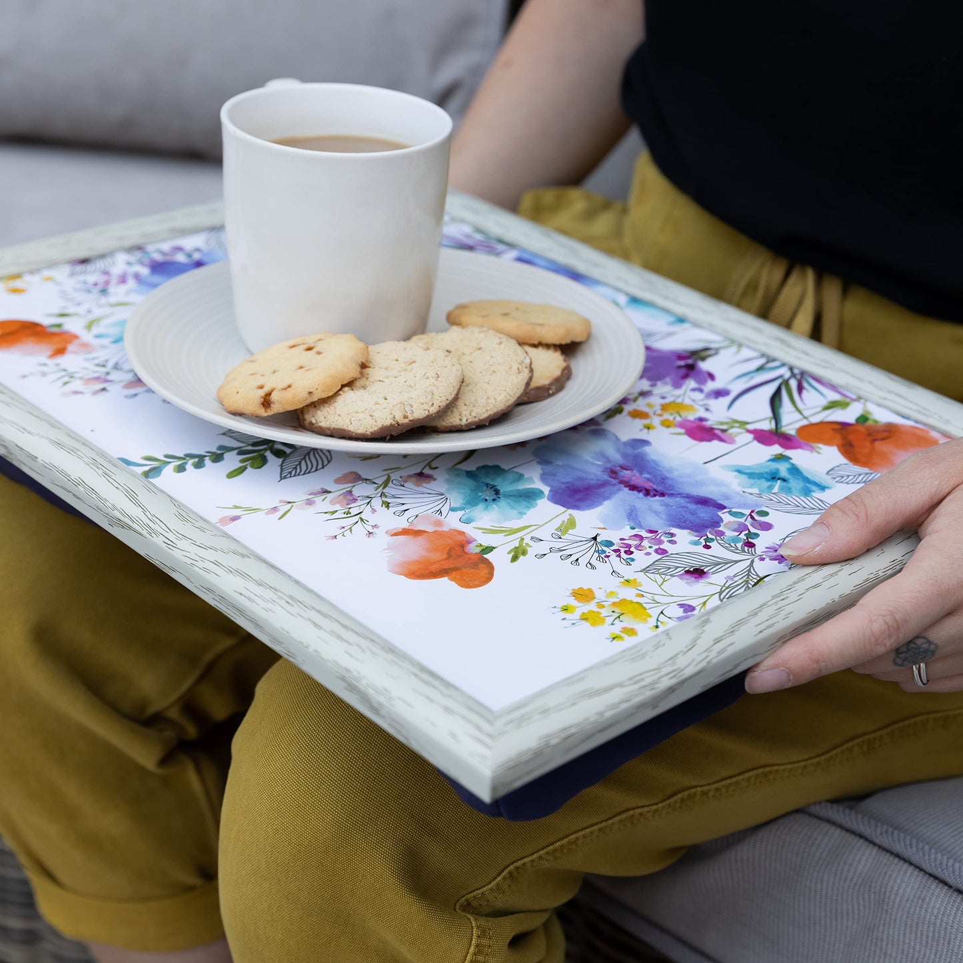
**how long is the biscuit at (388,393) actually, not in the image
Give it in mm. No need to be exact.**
60 mm

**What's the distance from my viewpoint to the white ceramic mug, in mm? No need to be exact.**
575 mm

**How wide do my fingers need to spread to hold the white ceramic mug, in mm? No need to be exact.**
85 mm

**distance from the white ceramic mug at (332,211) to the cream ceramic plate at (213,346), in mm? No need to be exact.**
89 mm

